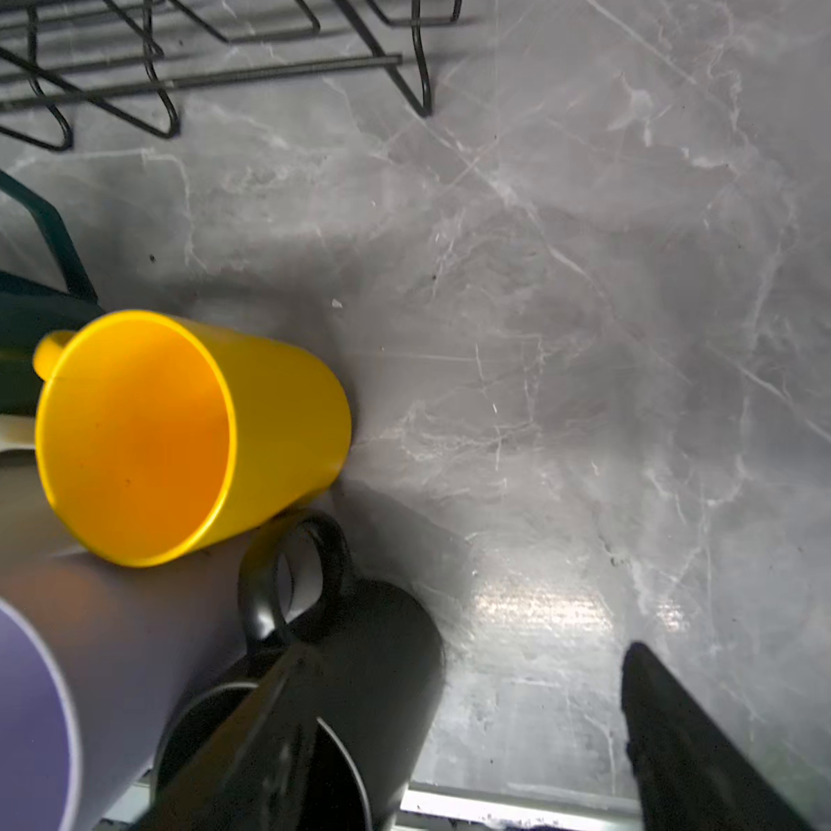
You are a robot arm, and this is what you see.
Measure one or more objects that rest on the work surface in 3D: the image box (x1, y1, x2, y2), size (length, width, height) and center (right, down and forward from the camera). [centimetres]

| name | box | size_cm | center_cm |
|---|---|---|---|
| yellow mug | [33, 311, 351, 566] | [9.9, 8.1, 9.7] | [-8.8, 0.7, 21.7] |

